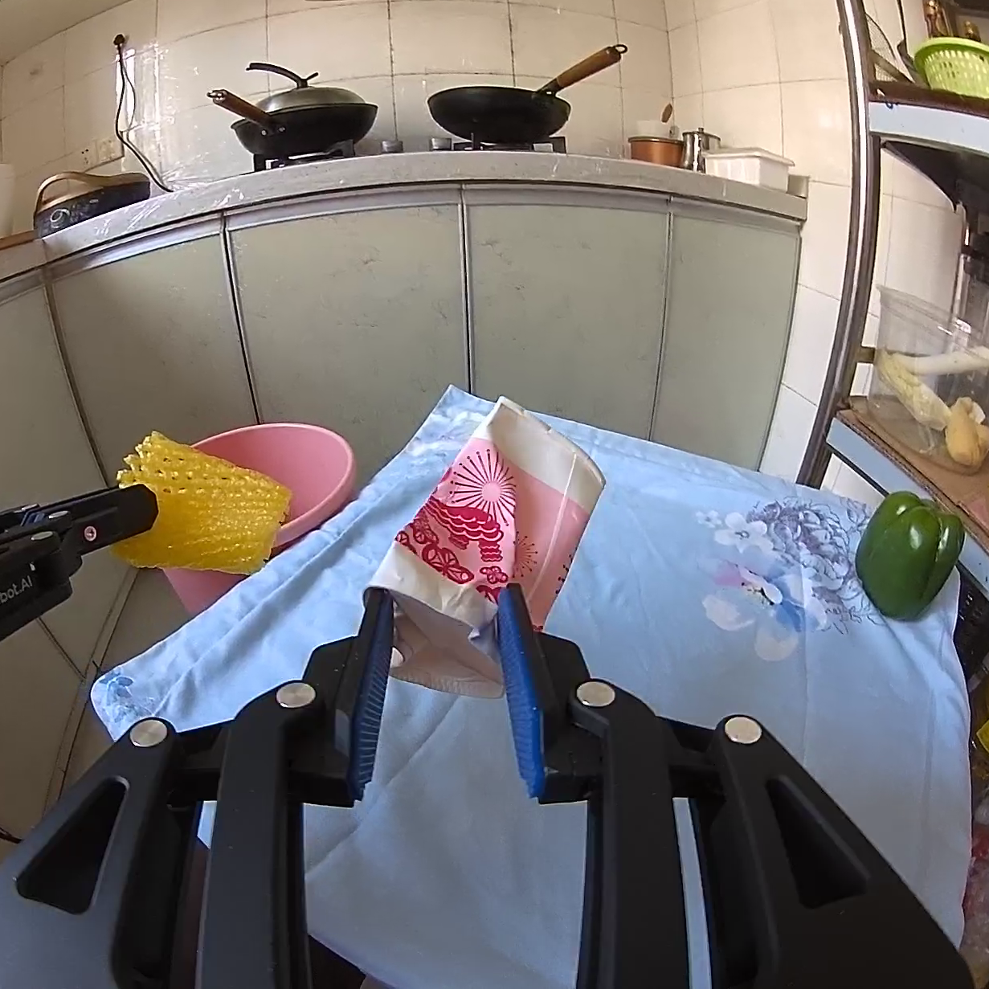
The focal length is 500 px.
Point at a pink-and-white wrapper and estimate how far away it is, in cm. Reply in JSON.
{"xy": [506, 515], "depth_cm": 14.7}
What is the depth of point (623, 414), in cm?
97.7
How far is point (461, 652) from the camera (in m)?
0.130
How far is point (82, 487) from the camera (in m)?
0.785
